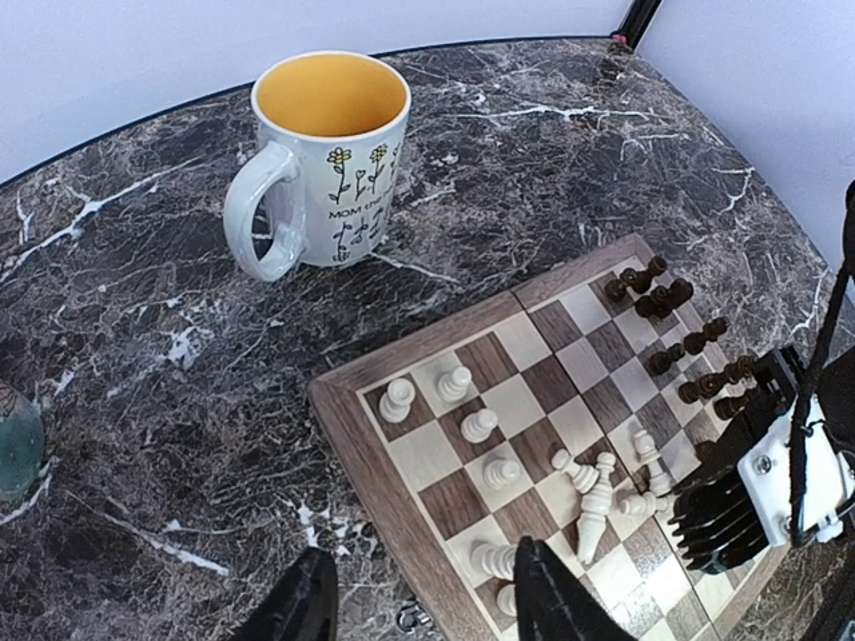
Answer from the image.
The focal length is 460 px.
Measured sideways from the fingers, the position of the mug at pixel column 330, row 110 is 6 centimeters to the left.
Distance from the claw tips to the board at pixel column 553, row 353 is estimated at 21 centimeters.
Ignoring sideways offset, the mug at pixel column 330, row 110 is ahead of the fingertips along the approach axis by 23 centimeters.
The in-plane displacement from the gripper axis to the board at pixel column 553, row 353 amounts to 8 centimeters to the right and 4 centimeters down.
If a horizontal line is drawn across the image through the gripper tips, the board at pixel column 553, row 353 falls above it.
